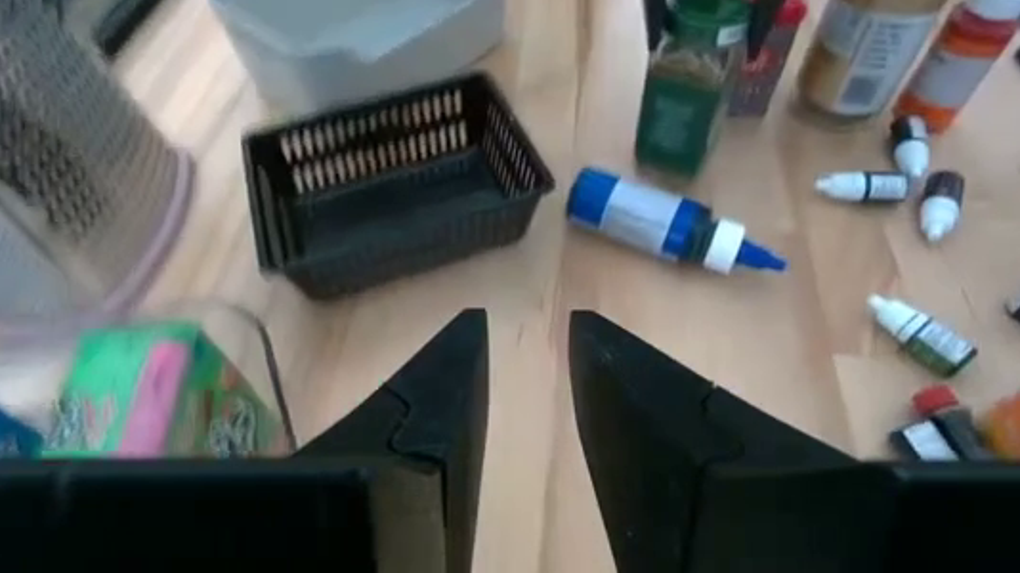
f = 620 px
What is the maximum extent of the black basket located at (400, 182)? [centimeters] 15.6 centimeters
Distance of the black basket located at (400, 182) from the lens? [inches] 16.0 inches
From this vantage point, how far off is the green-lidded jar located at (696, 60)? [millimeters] 322 millimeters
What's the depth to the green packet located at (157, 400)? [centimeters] 18.4 centimeters
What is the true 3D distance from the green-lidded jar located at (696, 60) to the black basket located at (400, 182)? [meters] 0.193 meters
